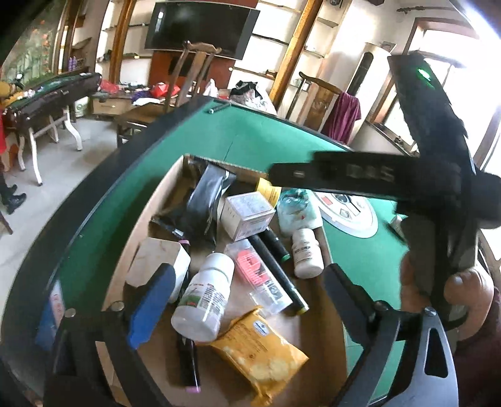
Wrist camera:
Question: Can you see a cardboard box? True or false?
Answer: true

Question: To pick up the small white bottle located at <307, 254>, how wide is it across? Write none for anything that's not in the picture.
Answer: 3 centimetres

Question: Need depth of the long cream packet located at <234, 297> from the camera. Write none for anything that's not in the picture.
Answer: none

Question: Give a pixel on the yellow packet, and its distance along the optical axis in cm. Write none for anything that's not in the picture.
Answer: <259, 350>, 12 centimetres

